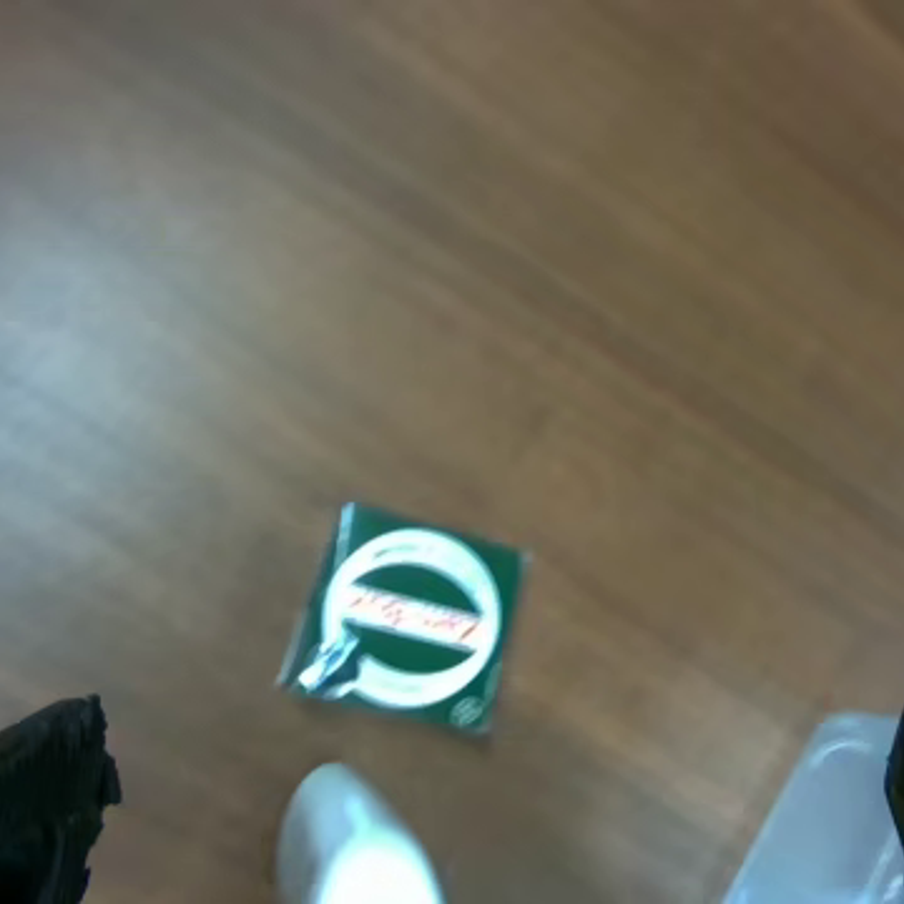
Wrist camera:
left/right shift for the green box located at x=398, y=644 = 33 mm left
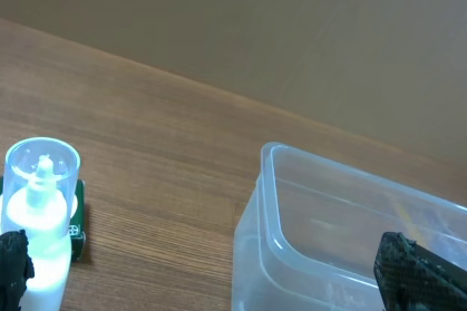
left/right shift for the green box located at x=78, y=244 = 91 mm left
